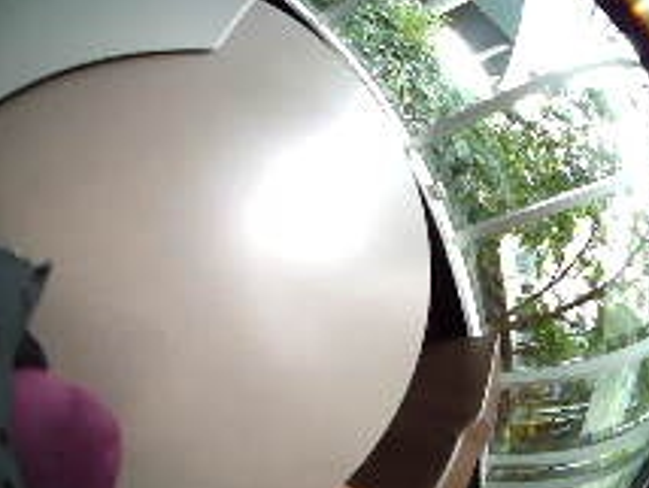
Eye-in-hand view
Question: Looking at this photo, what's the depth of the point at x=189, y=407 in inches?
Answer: ~3.8 inches

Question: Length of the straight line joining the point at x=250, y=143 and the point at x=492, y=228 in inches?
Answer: ~60.8 inches

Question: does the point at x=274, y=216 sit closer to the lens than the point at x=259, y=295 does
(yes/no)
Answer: No

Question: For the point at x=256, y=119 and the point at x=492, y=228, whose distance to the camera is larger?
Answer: The point at x=492, y=228

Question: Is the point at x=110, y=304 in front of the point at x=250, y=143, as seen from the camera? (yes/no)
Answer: Yes

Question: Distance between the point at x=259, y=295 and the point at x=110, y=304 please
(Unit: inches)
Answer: ~3.9 inches

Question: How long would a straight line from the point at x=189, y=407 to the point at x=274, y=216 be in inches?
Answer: ~6.4 inches

